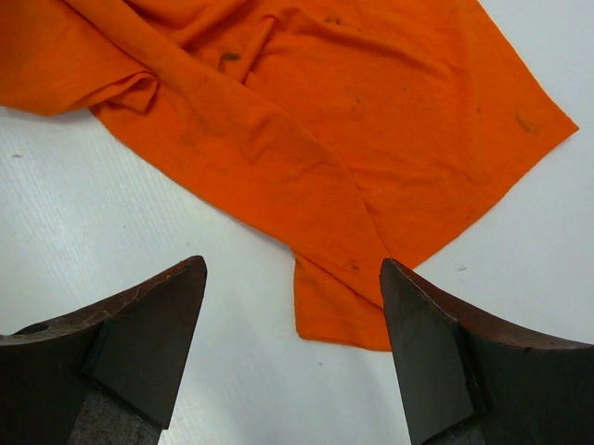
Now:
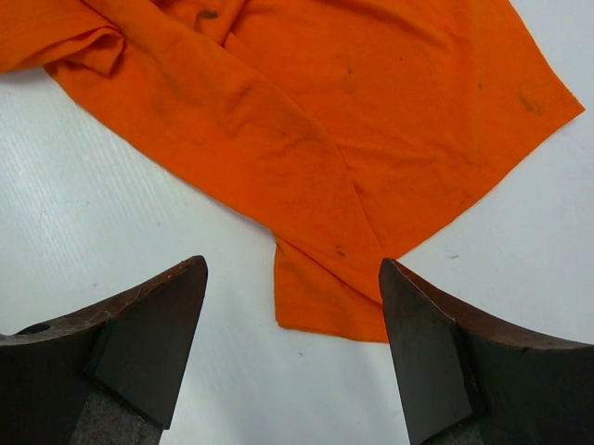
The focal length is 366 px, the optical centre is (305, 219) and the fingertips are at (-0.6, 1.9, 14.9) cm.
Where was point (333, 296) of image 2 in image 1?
[350, 308]
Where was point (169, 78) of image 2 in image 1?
[197, 113]
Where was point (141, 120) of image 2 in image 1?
[172, 151]
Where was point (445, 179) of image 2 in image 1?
[450, 196]
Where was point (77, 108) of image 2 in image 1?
[116, 143]
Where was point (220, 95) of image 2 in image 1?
[242, 127]
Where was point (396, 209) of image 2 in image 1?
[406, 226]
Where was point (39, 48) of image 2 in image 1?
[86, 93]
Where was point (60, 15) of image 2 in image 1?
[105, 64]
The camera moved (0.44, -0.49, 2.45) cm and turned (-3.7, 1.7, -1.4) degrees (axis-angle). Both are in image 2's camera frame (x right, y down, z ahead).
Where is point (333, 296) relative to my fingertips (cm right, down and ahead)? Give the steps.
Match in image 1: (350, 308)
Lens distortion: small
Without the rotation = (350, 308) rotated by (3.7, -1.7, 1.4) degrees = (337, 284)
Disparity in y = 284 - 296 = -12 px
Pixels from centre = 284 - 219 = 65 px
Depth = (focal length * move down - pixels from centre * move ahead) / disparity = (366 * (-0.49) - 65 * 2.45) / (-12) = (-179.34 - 159.25) / (-12) = -338.59 / (-12) = 28.2 cm
Right of the camera = (x - centre x) * depth / focal length = (333 - 305) * 28.2 / 366 = 2.2 cm
Down from the camera = (y - centre y) * depth / focal length = (296 - 219) * 28.2 / 366 = 5.9 cm
From the fingertips = (right, down, depth) - fingertips = (2.2, 5.9, 28.2) - (-0.6, 1.9, 14.9) = (2.8, 4.0, 13.3) cm
Between the fingers? no
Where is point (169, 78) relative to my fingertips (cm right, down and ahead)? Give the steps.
Match in image 1: (197, 113)
Lens distortion: small
Without the rotation = (197, 113) rotated by (3.7, -1.7, 1.4) degrees = (186, 83)
Disparity in x = 186 - 169 = 17 px
Pixels from centre = 186 - 305 = -119 px
Depth = (focal length * move right - pixels from centre * move ahead) / disparity = (366 * 0.44 - (-119) * 2.45) / 17 = (161.04 - (-291.55)) / 17 = 452.59 / 17 = 26.6 cm
Right of the camera ≈ -10.0 cm
Down from the camera ≈ -10.4 cm
From the fingertips = (right, down, depth) - fingertips = (-10.0, -10.4, 26.6) - (-0.6, 1.9, 14.9) = (-9.4, -12.3, 11.7) cm
Between the fingers? no
